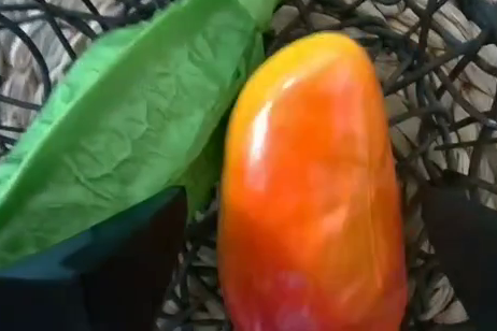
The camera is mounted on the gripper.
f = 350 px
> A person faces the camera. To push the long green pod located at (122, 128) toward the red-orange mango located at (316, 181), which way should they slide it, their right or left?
left
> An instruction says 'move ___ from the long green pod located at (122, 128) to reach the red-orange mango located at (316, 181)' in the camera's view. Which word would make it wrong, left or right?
left
